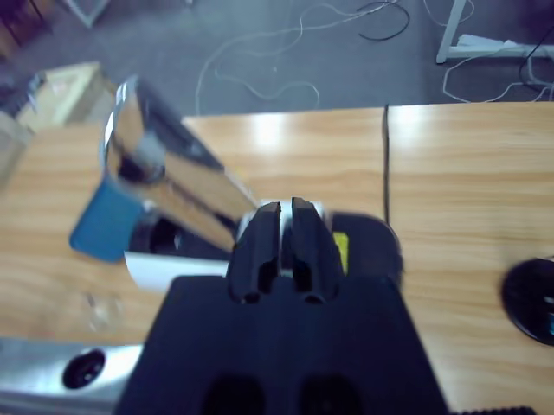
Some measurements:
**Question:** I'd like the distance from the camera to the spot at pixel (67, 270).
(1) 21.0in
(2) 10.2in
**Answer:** (1)

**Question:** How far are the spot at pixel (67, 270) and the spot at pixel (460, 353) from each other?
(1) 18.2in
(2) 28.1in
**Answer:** (2)

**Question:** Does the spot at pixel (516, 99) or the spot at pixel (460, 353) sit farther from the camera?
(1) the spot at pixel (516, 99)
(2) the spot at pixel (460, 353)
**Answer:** (1)

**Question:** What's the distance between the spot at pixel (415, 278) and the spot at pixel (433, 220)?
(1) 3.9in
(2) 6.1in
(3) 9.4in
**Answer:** (1)

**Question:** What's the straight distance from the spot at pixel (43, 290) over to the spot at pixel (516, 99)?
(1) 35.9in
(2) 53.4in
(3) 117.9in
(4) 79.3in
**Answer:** (4)

